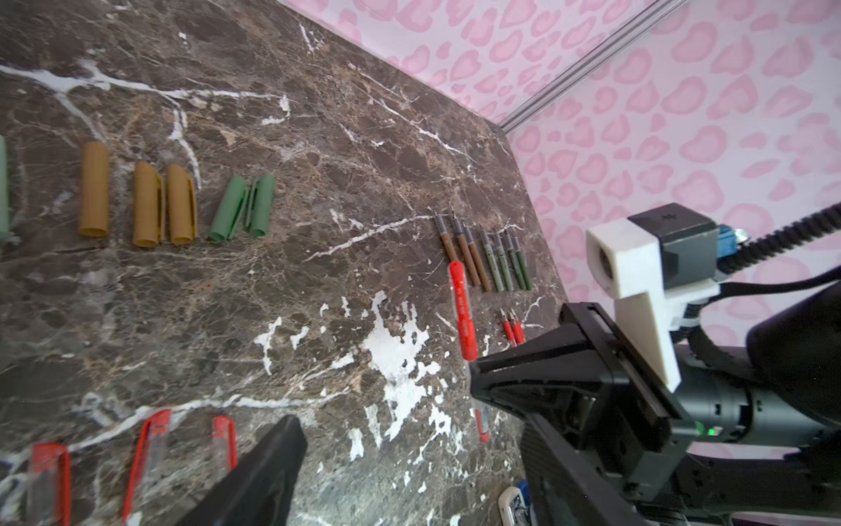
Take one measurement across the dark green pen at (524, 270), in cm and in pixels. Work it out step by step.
True size: about 11.3 cm
Edges: (514, 236), (530, 289)
Size in the image = sqrt((530 - 514)^2 + (289 - 236)^2) = 55 px
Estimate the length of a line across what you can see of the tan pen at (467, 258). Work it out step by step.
True size: about 11.8 cm
Edges: (453, 213), (476, 285)
Size in the image = sqrt((476 - 453)^2 + (285 - 213)^2) = 76 px
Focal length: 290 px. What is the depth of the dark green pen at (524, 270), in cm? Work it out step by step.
Distance = focal length * true size / size in the image = 290 * 11.3 / 55 = 59.6 cm
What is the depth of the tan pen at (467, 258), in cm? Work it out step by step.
Distance = focal length * true size / size in the image = 290 * 11.8 / 76 = 45.0 cm
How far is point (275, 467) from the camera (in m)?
0.075
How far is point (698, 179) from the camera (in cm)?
63.6
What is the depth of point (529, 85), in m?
0.767
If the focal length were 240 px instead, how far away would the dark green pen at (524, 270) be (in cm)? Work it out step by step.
Distance = focal length * true size / size in the image = 240 * 11.3 / 55 = 49.3 cm
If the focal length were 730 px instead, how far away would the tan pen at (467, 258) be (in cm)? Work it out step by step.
Distance = focal length * true size / size in the image = 730 * 11.8 / 76 = 113.3 cm
